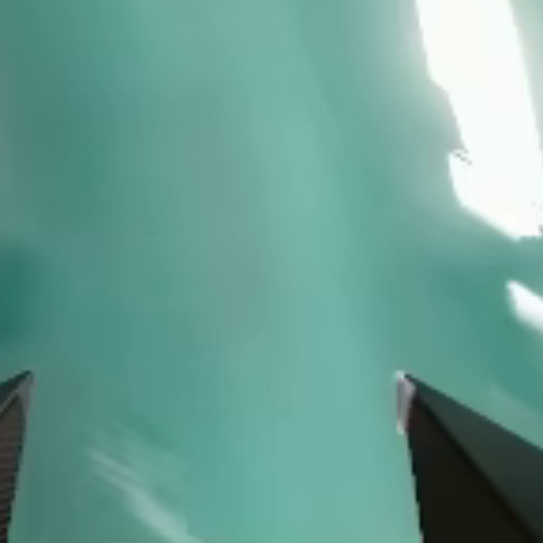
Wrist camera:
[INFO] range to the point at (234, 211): 12.8 inches.
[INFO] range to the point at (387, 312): 14.0 inches.
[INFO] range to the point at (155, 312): 12.4 inches.
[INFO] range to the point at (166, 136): 12.3 inches.
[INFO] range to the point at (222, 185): 12.7 inches.
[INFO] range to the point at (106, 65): 11.8 inches.
